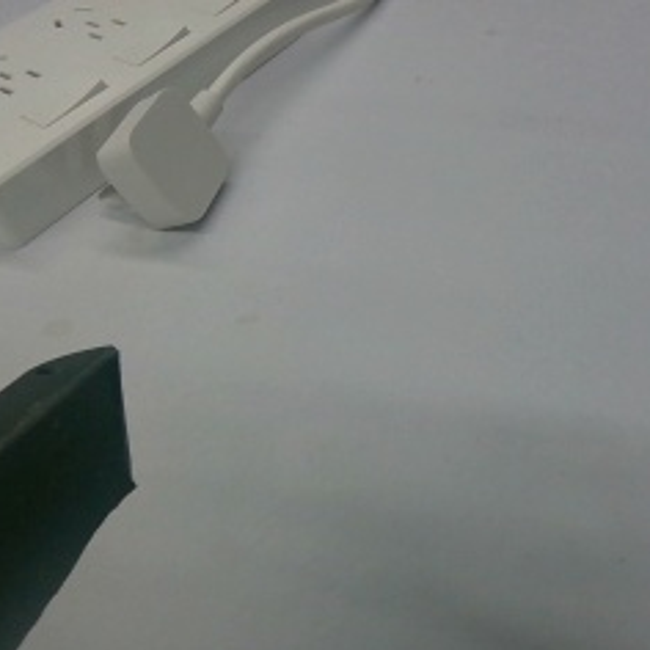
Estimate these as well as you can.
How wide is the plug at column 163, row 158 where the fingers would close on it?
a: 37 mm b: 22 mm
Answer:
a
What is the distance between the camera and the plug at column 163, row 158?
a: 190 mm b: 90 mm
Answer:
a
